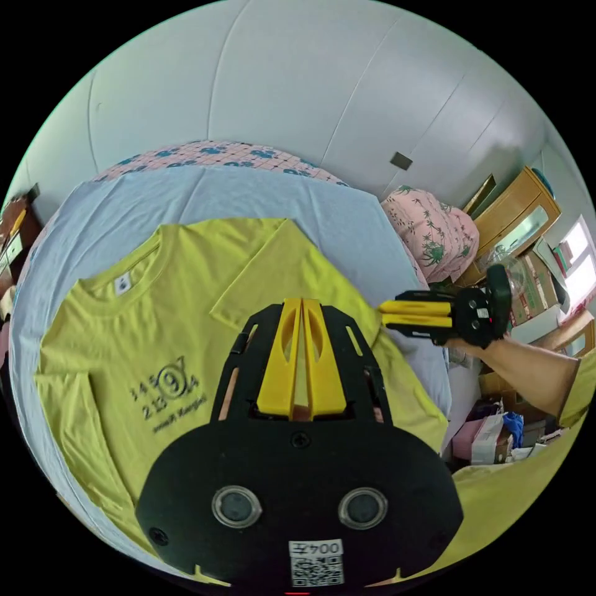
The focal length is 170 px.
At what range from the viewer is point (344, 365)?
0.248 ft

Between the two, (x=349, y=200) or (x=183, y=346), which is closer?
(x=183, y=346)

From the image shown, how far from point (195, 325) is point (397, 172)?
6.102ft

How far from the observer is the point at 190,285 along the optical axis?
30.8 centimetres

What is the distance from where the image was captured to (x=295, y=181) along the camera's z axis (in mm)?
586

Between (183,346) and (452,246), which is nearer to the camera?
(183,346)

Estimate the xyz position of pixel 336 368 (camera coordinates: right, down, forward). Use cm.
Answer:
(1.6, 2.9, 7.5)

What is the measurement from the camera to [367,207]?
2.113ft

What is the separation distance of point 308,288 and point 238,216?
0.282 meters

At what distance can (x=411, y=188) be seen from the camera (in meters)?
1.220

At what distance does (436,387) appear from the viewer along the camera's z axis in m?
0.363

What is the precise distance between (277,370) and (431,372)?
516 mm

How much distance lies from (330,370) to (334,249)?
17.37 inches

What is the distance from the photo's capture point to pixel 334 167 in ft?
3.526

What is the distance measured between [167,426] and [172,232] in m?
0.404

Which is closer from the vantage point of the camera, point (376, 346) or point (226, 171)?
point (376, 346)

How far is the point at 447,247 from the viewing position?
1.082 m

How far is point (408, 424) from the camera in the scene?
297mm

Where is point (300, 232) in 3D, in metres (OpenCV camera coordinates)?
(0.000, -0.184, 0.437)

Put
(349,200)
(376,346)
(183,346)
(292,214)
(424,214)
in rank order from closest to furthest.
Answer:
(183,346), (376,346), (292,214), (349,200), (424,214)

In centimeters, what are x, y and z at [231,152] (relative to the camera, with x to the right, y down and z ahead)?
(-32.7, -71.3, 60.7)

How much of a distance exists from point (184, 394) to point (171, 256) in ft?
0.924

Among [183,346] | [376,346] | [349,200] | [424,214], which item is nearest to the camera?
[183,346]
